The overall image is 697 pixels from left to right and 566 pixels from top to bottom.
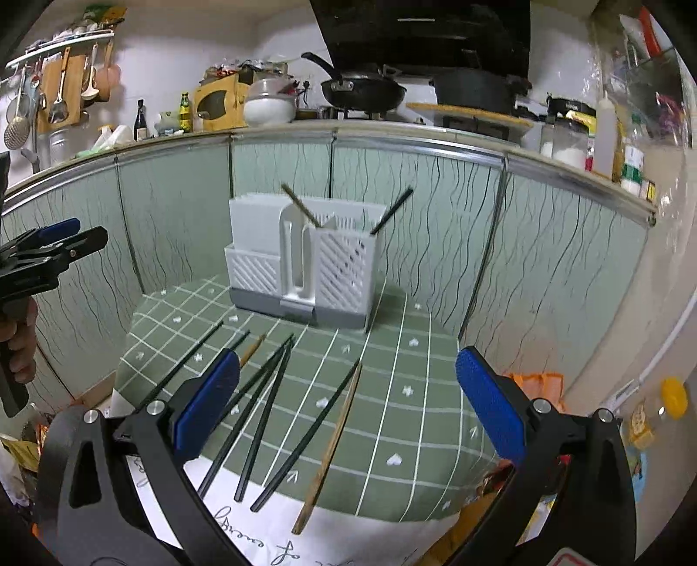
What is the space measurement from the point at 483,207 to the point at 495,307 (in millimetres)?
256

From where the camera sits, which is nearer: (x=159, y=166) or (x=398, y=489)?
(x=398, y=489)

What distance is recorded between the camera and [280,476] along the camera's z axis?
210 millimetres

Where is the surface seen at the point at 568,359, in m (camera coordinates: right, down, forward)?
(0.636, 0.233, 0.541)

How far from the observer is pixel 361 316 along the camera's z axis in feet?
1.30

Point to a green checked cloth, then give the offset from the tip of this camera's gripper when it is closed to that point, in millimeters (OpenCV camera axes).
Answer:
[392, 391], offset (59, 109, 190)

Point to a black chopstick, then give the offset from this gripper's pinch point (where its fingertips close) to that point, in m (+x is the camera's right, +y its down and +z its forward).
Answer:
[392,208], offset (0.051, -0.115, 0.161)

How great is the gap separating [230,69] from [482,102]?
1.10 m

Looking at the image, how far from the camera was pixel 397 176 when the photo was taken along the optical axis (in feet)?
2.05

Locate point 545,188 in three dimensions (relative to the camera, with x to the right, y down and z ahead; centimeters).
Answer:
(43.5, -19.6, 43.9)

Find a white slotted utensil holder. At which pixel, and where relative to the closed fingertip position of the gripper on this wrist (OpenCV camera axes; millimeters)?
(306,266), offset (-58, -54, 252)

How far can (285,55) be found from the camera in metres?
1.14

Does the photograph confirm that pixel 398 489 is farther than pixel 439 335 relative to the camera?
No

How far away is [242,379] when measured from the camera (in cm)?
31.5

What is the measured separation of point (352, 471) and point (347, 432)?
0.162ft

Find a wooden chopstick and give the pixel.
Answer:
(300,204)

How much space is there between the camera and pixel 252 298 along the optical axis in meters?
0.42

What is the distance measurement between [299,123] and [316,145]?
0.11 meters

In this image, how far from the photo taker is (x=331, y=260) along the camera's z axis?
0.36 m

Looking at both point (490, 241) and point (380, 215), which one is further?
point (490, 241)

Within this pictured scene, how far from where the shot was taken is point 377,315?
460 millimetres
